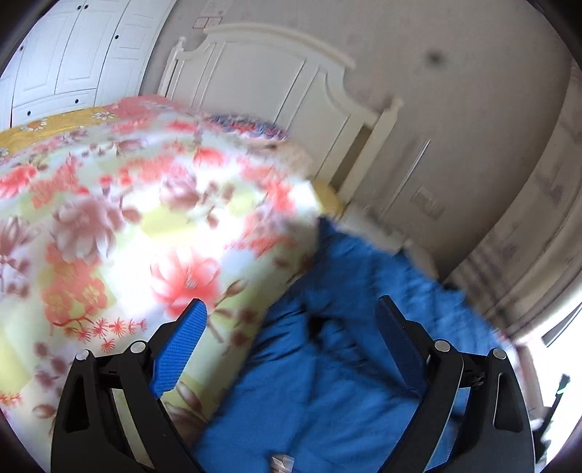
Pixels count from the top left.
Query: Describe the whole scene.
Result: This is a bedroom with a bed covered in a white spread with red and pink flowers, and blue clothing is laid out on it. A pale headboard stands against a grey wall, with a curtain and a bright area on the right. Two gripper fingers with blue pads reach in from the bottom of the view.
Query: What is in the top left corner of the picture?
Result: It is a set of white panelled doors.
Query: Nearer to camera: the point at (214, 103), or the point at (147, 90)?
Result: the point at (214, 103)
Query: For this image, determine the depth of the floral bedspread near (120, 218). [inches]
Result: 6.0 inches
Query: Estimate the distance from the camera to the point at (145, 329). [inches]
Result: 5.4 inches
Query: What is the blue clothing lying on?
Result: It is lying on a floral bedspread.
